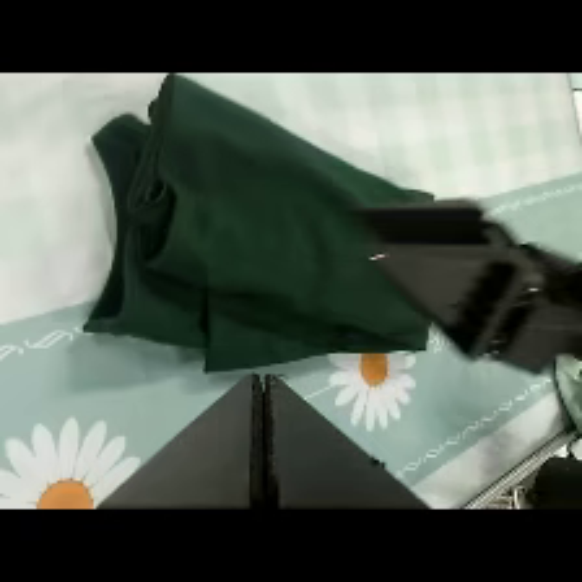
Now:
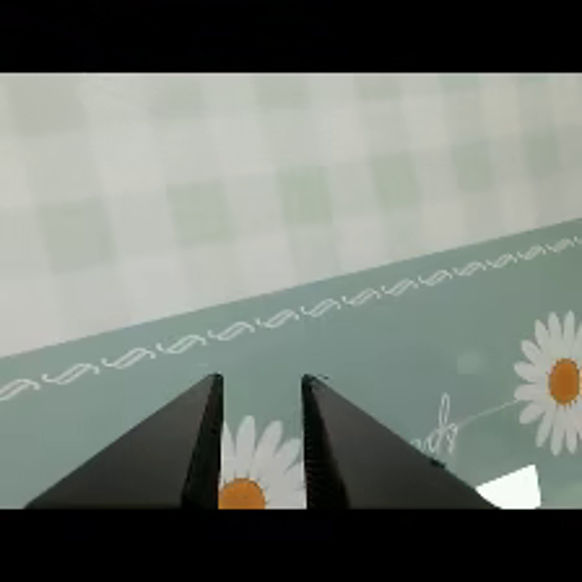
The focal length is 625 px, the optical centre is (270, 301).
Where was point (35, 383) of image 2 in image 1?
out of view
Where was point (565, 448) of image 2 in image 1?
[377, 424]
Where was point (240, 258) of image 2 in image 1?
[53, 267]
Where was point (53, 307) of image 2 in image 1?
out of view
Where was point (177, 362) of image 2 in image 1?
out of view
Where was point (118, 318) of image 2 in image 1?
out of view
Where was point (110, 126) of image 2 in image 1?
out of view
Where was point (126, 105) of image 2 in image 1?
out of view
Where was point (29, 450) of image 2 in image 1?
out of view
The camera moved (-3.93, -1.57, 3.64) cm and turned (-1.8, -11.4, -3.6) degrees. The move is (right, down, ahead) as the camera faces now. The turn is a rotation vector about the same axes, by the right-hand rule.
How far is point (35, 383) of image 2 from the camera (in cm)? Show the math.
In image 1: out of view, so can't triangulate
Estimated depth ≈ 35.9 cm
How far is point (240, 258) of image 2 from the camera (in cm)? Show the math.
In image 1: (53, 267)
Lens distortion: small
With the camera's turn undone = (53, 267) rotated by (1.8, 11.4, 3.6) degrees = (188, 240)
Parallax in x = 188 − 240 = -52 px
Pixels from centre = 188 − 270 = -82 px
Depth = (focal length × move right − pixels from centre × move ahead) ÷ parallax = (625 × (-3.93) − (-82) × 3.64) ÷ (-52) = (-2456.25 − (-298.48)) ÷ (-52) = -2157.77 ÷ (-52) = 41.5 cm
